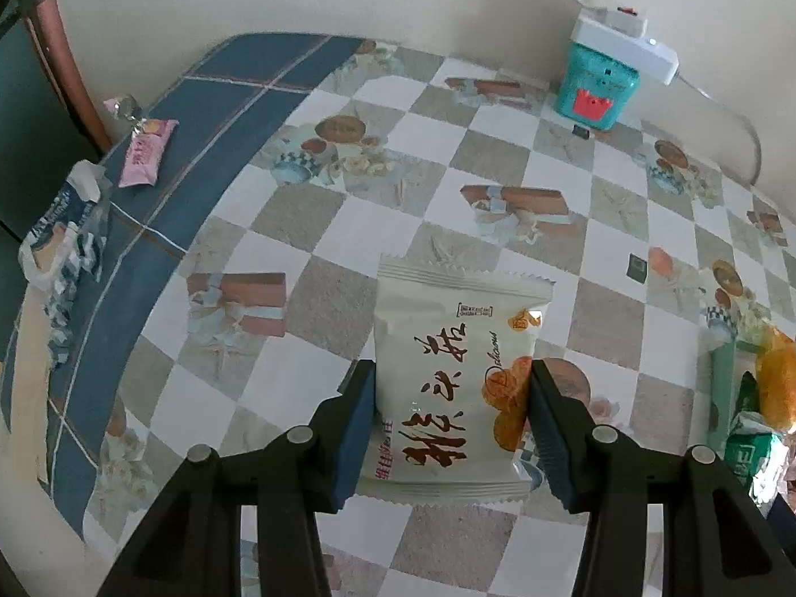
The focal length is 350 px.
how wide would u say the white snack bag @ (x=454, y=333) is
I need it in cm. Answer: approximately 4.8 cm
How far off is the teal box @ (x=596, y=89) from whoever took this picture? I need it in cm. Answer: approximately 30.1 cm
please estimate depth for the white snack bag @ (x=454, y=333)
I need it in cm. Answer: approximately 11.4 cm
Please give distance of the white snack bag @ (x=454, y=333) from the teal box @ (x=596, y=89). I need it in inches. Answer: approximately 12.7 in
